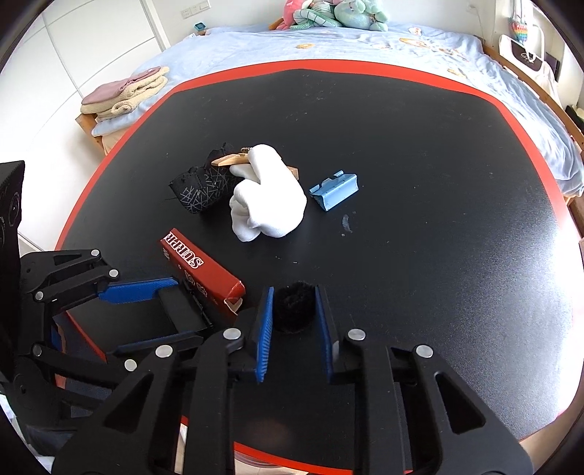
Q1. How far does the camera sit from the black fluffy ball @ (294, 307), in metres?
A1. 0.113

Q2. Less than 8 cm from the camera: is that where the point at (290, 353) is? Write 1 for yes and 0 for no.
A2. 0

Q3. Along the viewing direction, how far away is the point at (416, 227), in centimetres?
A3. 13.9

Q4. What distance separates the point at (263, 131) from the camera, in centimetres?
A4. 21.7

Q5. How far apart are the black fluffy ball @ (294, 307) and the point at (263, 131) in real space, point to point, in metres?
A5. 0.182

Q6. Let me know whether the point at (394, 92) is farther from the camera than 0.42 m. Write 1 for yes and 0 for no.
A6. 0

